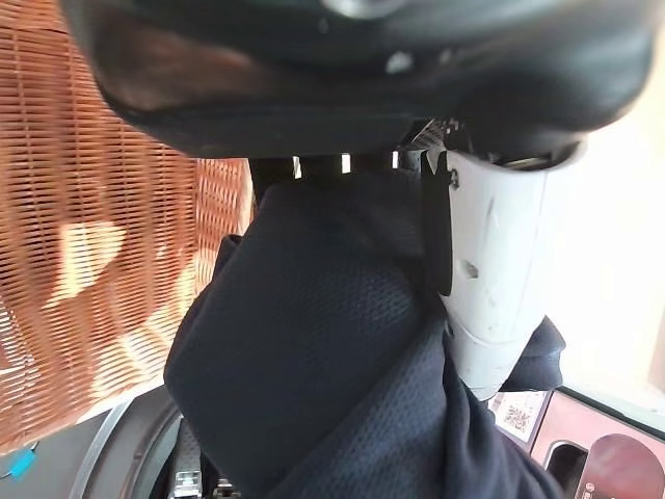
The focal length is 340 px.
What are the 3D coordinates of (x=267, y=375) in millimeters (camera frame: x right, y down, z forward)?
(-13, 24, 61)

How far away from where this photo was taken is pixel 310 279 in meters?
0.066

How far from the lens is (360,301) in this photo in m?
0.062

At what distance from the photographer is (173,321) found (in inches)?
14.94

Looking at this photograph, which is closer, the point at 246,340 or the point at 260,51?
the point at 260,51

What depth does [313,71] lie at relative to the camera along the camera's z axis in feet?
0.118

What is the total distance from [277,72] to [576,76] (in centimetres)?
3.3

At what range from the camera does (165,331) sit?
1.204 ft

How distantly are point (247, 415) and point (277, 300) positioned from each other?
0.068 ft

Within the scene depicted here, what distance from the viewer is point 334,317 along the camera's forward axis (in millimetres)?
62

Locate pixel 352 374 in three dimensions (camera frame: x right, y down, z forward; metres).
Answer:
(0.002, 0.022, 0.058)

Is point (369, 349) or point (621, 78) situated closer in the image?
point (621, 78)

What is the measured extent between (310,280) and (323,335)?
1.1 centimetres

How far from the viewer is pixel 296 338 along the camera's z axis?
62 mm

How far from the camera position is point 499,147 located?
0.148 ft

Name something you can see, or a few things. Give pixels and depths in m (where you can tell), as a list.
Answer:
- woven tray (95,270)
- cloth (333,355): 0.059 m
